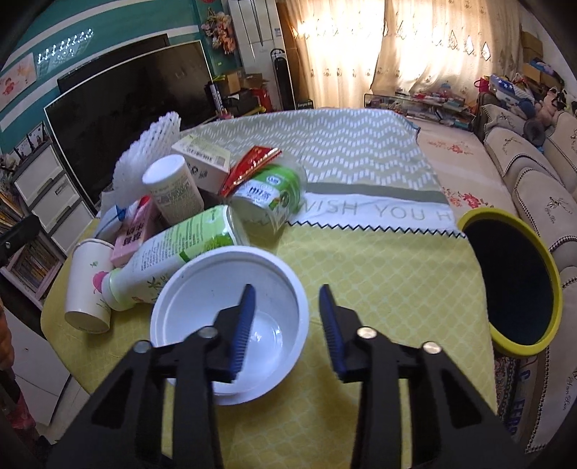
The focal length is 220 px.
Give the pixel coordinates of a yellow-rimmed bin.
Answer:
(511, 281)

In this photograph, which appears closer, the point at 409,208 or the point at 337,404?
the point at 337,404

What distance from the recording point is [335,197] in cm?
24.3

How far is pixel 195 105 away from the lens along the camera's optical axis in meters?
1.668

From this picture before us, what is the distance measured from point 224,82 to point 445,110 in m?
2.311

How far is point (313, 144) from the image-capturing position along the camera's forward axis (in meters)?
0.342

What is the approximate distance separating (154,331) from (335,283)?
0.445 feet

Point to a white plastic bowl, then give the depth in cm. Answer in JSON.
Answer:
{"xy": [202, 288], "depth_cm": 13.6}

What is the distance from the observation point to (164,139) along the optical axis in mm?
210

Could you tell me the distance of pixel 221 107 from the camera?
1.788m

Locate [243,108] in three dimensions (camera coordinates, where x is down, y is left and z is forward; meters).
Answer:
(-1.258, 0.415, 1.892)

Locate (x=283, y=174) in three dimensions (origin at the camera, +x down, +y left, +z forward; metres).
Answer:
(-0.058, 0.003, 0.204)

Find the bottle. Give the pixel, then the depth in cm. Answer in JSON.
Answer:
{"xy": [180, 252], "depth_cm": 14.8}

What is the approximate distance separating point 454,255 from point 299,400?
0.180 meters

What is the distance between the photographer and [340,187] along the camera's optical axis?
25.3 centimetres

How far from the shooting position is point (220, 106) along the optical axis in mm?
1784

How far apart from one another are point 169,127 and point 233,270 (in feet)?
0.667

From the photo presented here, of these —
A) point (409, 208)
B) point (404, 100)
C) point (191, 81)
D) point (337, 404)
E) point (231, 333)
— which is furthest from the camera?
point (404, 100)

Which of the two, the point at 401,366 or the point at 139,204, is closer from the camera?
the point at 401,366

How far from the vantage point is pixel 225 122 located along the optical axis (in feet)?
1.474
